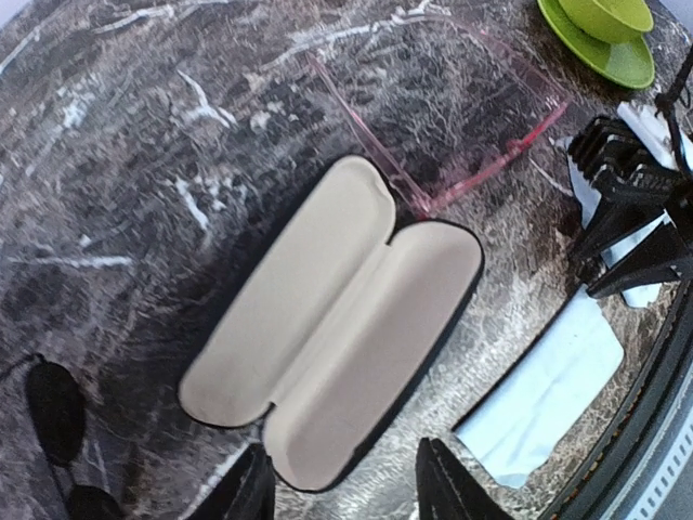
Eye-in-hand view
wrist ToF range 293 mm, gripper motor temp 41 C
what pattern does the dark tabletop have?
marbled

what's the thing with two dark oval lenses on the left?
a pair of sunglasses

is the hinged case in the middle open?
yes, it's open

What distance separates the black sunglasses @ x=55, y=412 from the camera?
~7.4 in

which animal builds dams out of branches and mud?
the beaver

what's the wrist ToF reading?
293 mm

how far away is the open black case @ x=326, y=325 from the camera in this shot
~7.7 in

